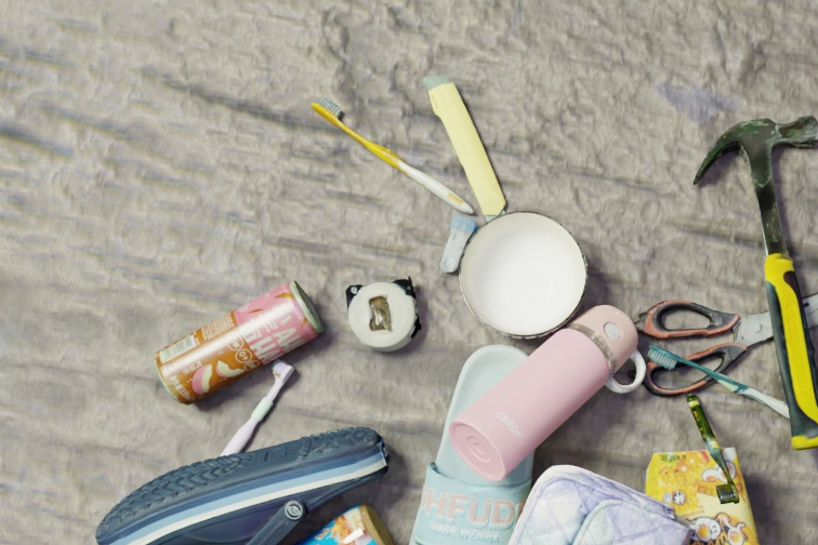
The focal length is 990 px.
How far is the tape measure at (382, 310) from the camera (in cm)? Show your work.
Opposite edges: (347, 317), (418, 317)
Real span parallel to the image plane: about 6.7 cm
Span in pixels = 418 - 347 = 71 px
Distance = focal length * real span / span in pixels = 990 * 6.7 / 71 = 93.4 cm
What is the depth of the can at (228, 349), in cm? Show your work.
Opposite edges: (163, 384), (313, 303)
Real span parallel to the image plane: about 15.8 cm
Span in pixels = sqrt((313 - 163)^2 + (384 - 303)^2) = 170 px
Distance = focal length * real span / span in pixels = 990 * 15.8 / 170 = 92.0 cm
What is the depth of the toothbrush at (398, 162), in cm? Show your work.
Opposite edges: (316, 102), (472, 215)
Real span parallel to the image plane: about 18.7 cm
Span in pixels = sqrt((472 - 316)^2 + (215 - 102)^2) = 193 px
Distance = focal length * real span / span in pixels = 990 * 18.7 / 193 = 95.9 cm
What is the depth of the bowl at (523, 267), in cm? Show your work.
Opposite edges: (458, 275), (587, 275)
Real span parallel to the image plane: about 12.0 cm
Span in pixels = 587 - 458 = 129 px
Distance = focal length * real span / span in pixels = 990 * 12.0 / 129 = 92.1 cm
